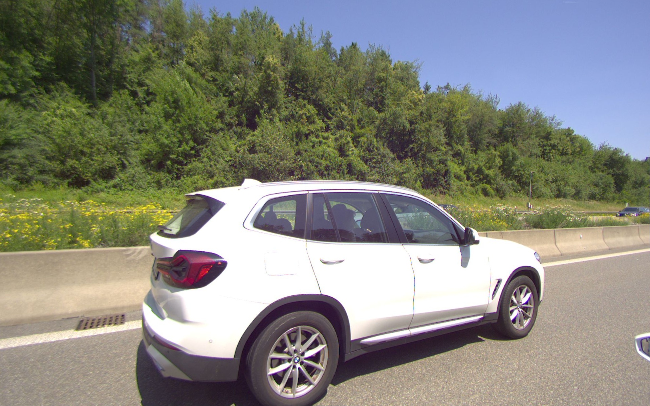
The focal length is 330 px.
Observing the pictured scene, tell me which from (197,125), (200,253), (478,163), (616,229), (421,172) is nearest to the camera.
(200,253)

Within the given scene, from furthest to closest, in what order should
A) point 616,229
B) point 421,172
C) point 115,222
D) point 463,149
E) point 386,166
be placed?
point 463,149 → point 421,172 → point 386,166 → point 616,229 → point 115,222

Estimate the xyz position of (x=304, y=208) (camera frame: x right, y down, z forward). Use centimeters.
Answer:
(-26, 3, 373)

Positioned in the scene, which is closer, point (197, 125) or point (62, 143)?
point (62, 143)

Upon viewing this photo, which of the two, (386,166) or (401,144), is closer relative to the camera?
(386,166)

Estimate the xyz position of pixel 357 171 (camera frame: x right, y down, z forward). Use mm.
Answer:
(3685, -4041, 41400)

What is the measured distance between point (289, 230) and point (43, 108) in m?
36.2

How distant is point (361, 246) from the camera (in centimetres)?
285

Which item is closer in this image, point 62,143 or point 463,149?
point 62,143

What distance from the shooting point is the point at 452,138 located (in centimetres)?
6113

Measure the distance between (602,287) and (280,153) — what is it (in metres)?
30.2

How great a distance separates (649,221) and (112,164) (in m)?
35.2

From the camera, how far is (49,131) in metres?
25.5

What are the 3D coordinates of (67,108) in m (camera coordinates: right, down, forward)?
(-21.97, -7.90, 28.14)

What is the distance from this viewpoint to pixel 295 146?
38094 mm

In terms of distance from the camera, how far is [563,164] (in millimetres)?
64623

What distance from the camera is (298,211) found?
8.48 feet

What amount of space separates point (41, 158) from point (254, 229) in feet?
96.4

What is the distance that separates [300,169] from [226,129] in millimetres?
9791

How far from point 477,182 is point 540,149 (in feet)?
101

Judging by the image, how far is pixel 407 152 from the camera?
4902 cm

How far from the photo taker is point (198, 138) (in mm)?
34510

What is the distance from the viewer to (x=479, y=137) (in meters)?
67.2
